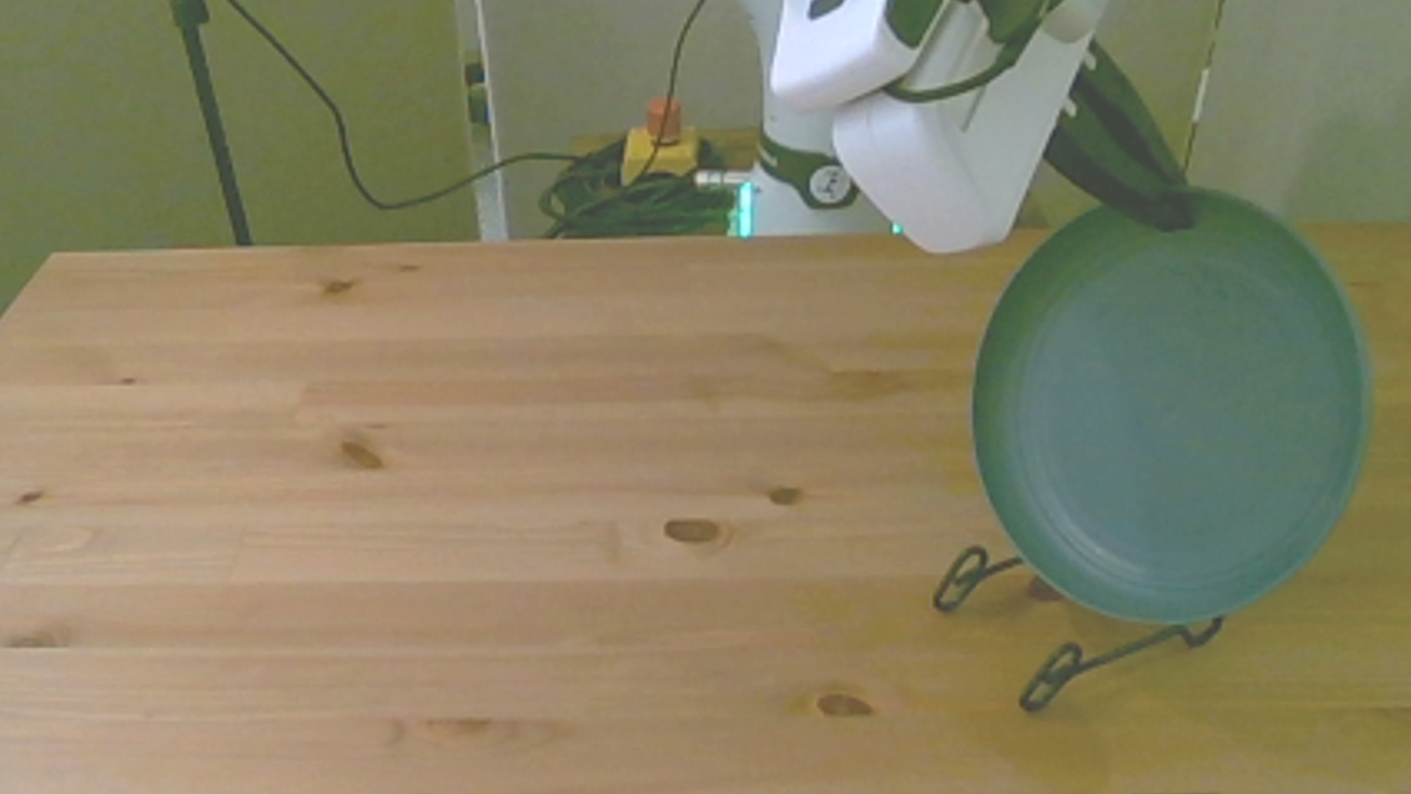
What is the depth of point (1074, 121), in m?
0.543
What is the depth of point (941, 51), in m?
0.482
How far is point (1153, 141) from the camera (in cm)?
56.9
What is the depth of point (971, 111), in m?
0.501
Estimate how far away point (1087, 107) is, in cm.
54.8
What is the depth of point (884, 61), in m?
0.463
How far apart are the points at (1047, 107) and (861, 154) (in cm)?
8.6
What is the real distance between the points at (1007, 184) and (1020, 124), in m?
0.027
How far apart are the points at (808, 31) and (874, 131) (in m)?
0.048
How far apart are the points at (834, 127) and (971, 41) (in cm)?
6.3
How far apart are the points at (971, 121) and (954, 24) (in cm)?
3.8
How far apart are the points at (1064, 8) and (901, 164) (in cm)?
11.5
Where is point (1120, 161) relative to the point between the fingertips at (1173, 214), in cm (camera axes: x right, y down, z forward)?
-3.6, -2.0, -3.3
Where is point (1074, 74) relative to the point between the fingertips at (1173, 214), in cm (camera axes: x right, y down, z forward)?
-6.0, -5.5, -4.3
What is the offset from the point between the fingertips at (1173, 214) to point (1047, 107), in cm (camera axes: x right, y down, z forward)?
-7.8, -3.7, -6.4
